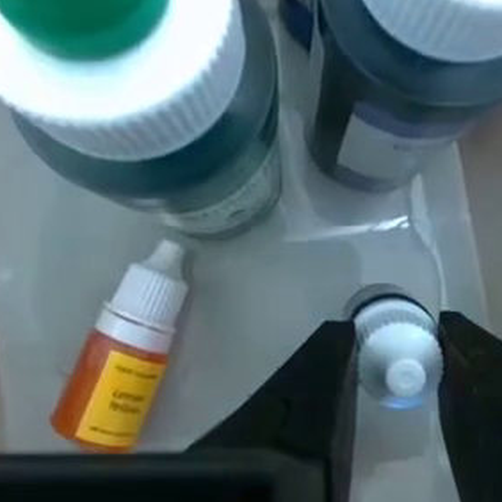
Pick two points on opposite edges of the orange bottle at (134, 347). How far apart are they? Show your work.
Physical size ~ 1.7 cm
Opposite edges: (94, 329), (166, 361)
Size in the image = sqrt((166 - 94)**2 + (361 - 329)**2) = 79 px
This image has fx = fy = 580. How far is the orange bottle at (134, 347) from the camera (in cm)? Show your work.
Distance from the camera = focal length * physical size / size in the image = 580 * 1.7 / 79 = 12.5 cm
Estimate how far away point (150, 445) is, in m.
0.143
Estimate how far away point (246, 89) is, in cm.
7.1
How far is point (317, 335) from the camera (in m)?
0.094
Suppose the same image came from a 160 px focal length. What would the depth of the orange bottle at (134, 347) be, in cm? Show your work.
Distance from the camera = focal length * physical size / size in the image = 160 * 1.7 / 79 = 3.4 cm
